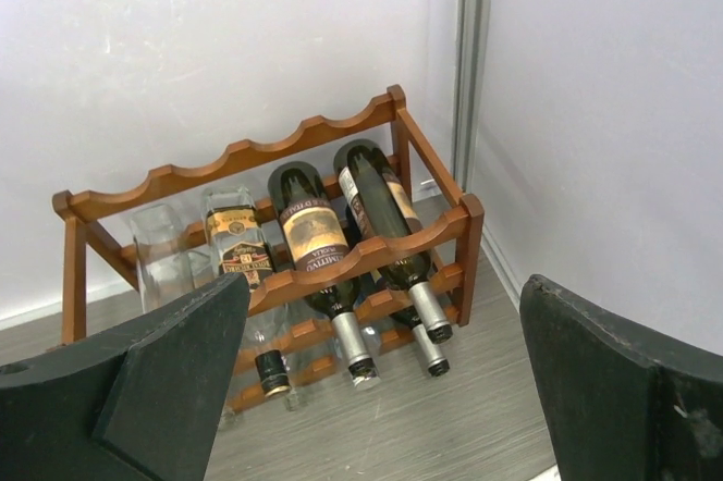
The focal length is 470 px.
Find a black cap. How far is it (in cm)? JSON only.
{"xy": [268, 361], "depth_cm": 51.6}
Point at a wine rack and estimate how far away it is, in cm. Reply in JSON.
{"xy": [88, 206], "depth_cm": 54.1}
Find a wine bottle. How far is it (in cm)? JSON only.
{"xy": [236, 241], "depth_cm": 56.9}
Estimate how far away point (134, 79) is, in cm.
54.5
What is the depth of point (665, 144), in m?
0.38
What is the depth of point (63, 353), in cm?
8.5
